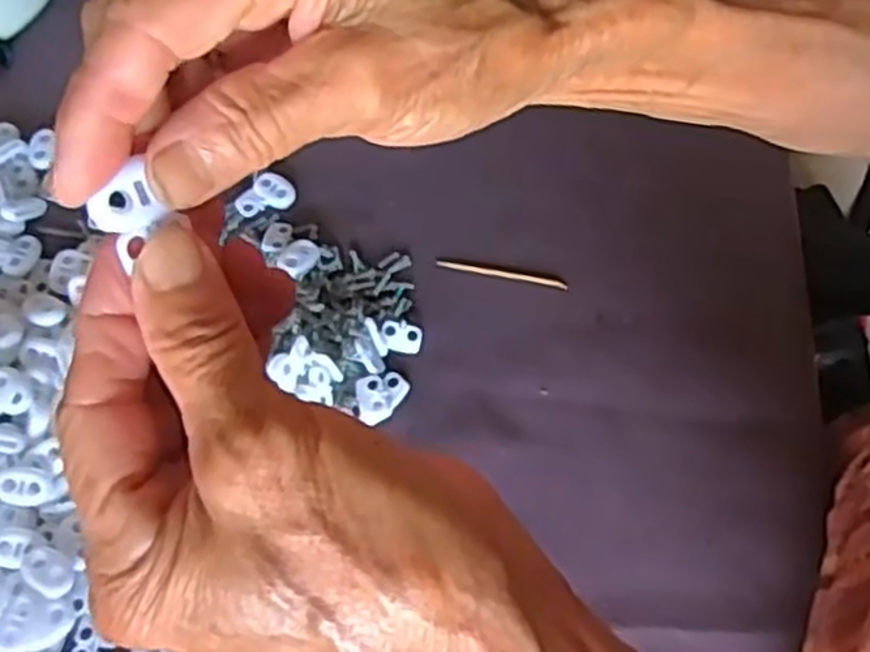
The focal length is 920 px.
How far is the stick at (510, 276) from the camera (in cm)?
44.1
